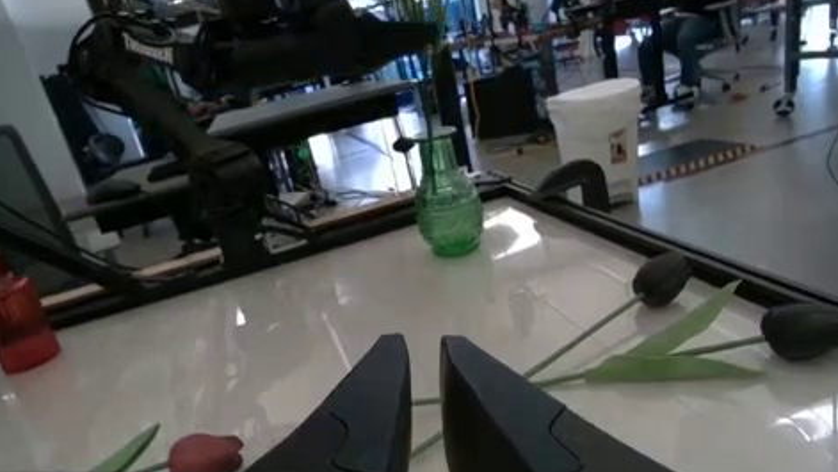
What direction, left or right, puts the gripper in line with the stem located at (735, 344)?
right
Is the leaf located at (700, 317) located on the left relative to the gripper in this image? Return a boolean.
false
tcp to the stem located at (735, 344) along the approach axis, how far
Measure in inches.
9.2
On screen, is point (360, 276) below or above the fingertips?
above
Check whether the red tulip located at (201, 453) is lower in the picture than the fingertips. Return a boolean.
true
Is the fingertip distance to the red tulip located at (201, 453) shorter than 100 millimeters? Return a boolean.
false
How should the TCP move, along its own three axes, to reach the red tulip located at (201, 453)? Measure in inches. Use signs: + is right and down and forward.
[-4.6, 7.3, 7.7]
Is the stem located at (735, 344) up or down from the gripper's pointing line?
down
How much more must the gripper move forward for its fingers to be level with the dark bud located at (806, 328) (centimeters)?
21.2
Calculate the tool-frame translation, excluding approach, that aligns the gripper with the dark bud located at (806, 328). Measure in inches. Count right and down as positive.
[10.0, 4.2]
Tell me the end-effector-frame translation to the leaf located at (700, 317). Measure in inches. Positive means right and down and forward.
[8.0, 4.4, 9.3]
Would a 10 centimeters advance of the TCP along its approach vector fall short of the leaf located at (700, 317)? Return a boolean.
true
